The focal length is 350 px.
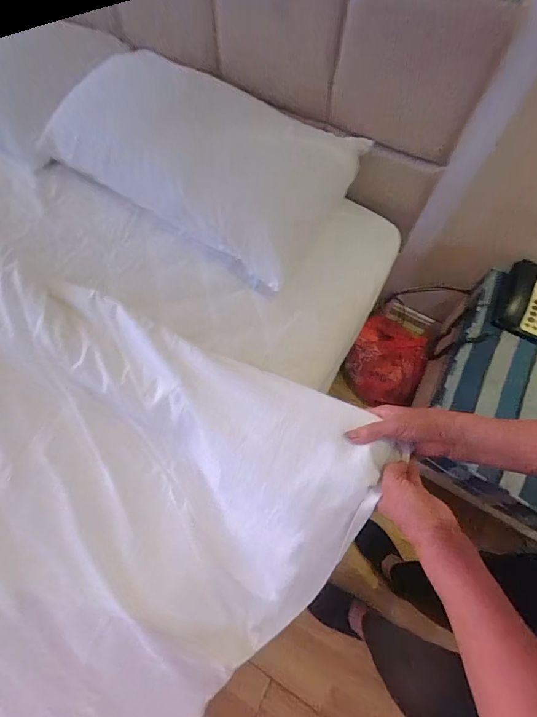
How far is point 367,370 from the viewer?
1101 mm

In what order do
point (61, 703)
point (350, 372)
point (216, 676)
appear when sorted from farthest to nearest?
point (350, 372) → point (216, 676) → point (61, 703)

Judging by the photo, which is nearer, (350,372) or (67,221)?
(67,221)

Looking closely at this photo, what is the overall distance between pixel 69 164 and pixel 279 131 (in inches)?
17.89

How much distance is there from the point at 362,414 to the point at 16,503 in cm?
49.6

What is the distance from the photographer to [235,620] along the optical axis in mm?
496

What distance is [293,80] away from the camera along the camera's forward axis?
873 millimetres

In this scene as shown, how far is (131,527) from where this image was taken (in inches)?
19.35

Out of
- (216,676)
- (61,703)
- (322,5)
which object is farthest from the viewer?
(322,5)

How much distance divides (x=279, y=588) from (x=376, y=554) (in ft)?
1.759

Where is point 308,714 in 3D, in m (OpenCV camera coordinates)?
(0.092, 0.812, 0.789)

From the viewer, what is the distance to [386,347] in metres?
1.125

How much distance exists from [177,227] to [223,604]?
70.5 centimetres

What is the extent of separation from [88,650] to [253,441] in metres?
0.318

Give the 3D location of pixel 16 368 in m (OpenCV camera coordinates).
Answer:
(-0.404, 0.016, 0.556)

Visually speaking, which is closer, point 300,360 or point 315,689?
point 300,360

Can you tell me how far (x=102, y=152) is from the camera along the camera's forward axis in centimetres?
75.5

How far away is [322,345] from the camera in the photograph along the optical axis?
2.401ft

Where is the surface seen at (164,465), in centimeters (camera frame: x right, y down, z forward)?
(-15.6, 16.1, 52.0)

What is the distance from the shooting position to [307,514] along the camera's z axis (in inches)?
17.00

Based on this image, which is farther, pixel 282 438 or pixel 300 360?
pixel 300 360

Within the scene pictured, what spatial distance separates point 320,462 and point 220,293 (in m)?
0.446

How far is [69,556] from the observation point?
0.468 m
